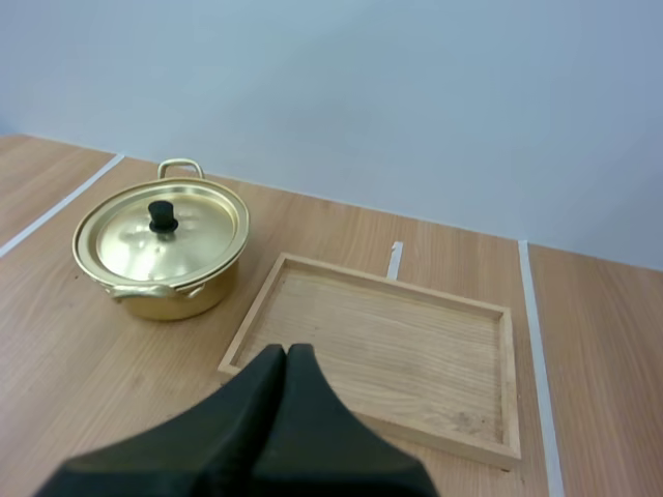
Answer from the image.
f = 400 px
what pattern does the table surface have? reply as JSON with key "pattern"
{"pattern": "wood grain"}

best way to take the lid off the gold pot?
Grip the black knob in the middle of the lid and lift straight up.

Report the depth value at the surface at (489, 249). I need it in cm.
52.9

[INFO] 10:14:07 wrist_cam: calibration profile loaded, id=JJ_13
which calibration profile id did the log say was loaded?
The log says profile JJ_13 was loaded.

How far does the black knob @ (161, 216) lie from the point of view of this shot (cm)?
38.6

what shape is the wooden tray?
rectangular with a low raised rim

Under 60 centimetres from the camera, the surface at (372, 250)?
Yes

